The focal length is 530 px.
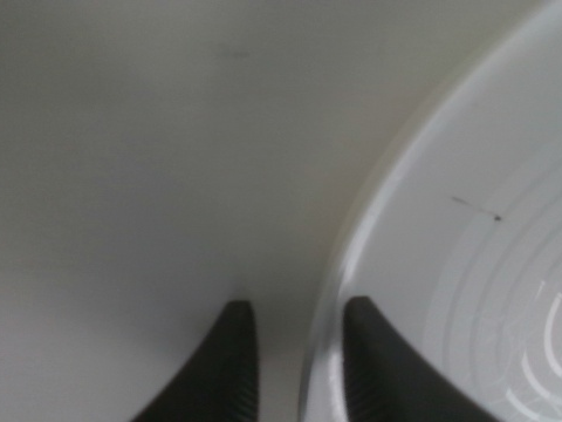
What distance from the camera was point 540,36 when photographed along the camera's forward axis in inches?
4.25

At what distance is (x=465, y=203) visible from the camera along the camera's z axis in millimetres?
116

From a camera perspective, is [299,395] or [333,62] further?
[299,395]

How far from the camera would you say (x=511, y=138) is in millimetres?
113

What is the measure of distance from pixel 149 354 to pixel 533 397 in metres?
0.096

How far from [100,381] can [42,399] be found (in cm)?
1.2

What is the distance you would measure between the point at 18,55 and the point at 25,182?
0.87 inches

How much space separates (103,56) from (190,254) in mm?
41

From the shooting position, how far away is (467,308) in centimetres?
12.4

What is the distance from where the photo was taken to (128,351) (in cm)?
11.3

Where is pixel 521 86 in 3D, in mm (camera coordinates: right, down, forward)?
(50, -26, 110)

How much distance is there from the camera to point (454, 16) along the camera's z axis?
10.3 centimetres

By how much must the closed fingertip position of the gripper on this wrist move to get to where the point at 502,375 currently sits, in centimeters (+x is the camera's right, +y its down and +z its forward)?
(4.9, 1.1, 1.2)

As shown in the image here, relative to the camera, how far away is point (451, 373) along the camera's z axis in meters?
0.126

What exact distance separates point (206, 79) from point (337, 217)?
0.039 metres

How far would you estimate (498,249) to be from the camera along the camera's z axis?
121 mm

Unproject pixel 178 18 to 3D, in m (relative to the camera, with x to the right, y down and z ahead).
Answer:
(-0.018, -0.034, 0.094)

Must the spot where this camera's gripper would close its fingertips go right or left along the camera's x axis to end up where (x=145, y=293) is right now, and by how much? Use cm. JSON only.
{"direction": "left", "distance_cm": 3.4}

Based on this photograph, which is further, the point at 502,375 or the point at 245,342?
the point at 502,375

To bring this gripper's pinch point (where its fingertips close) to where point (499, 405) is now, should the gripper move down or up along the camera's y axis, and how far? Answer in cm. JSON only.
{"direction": "down", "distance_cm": 1.9}

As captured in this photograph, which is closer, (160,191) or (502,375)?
(160,191)

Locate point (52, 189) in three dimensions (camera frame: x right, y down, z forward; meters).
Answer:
(-0.042, -0.004, 0.099)

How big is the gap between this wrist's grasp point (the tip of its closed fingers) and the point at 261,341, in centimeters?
1.0

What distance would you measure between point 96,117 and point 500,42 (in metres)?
0.080

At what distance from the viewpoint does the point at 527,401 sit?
0.439ft
